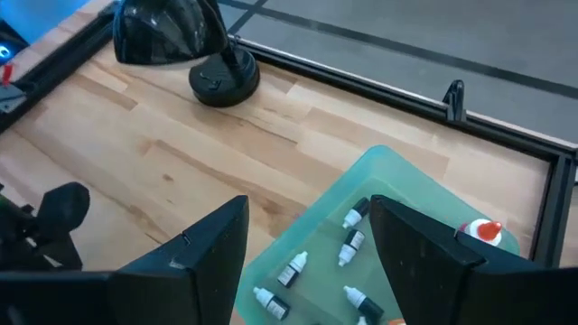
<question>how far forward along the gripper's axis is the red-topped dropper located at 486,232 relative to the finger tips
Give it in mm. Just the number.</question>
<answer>133</answer>
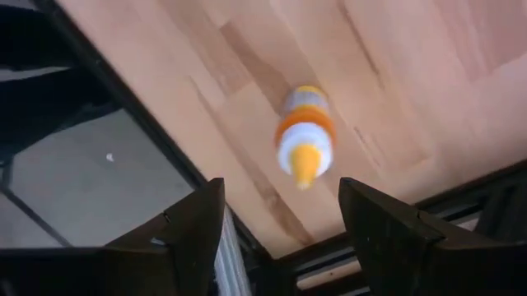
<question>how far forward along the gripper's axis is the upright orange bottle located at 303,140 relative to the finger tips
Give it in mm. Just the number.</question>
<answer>30</answer>
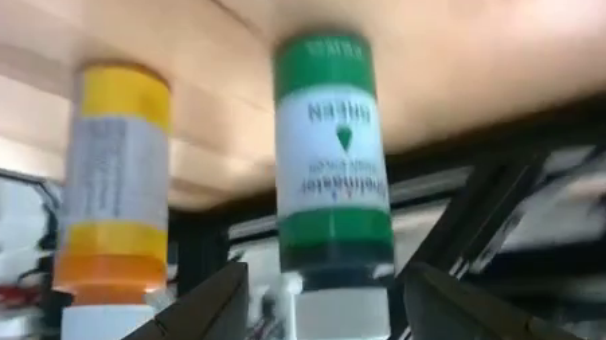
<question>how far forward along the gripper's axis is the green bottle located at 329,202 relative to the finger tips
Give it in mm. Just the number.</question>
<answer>22</answer>
